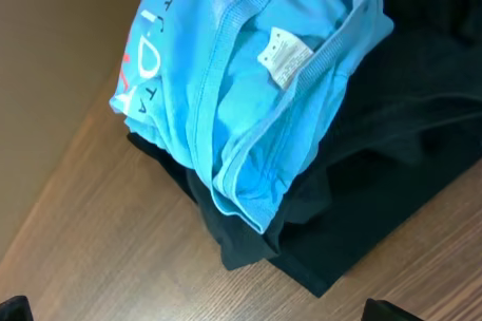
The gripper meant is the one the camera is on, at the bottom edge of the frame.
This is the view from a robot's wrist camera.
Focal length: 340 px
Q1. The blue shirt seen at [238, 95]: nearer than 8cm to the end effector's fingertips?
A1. No

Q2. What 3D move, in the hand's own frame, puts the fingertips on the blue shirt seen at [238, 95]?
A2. Right: 2.2cm, then up: 3.2cm, then forward: 16.4cm

